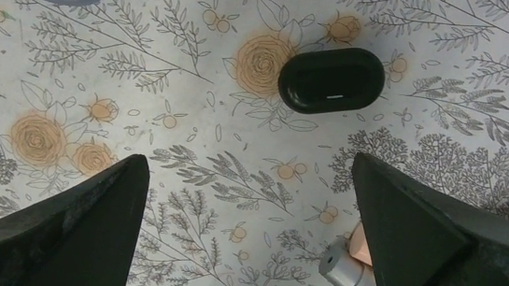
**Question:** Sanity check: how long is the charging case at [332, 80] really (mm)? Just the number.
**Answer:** 66

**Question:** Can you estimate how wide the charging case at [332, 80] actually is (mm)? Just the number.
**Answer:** 38

